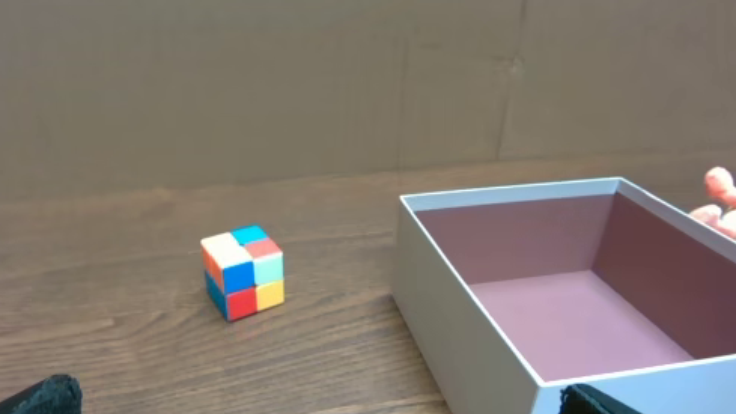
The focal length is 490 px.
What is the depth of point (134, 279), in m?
0.430
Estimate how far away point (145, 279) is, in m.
0.430
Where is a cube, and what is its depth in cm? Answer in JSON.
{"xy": [241, 253], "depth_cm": 37.1}
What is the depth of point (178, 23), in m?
0.514
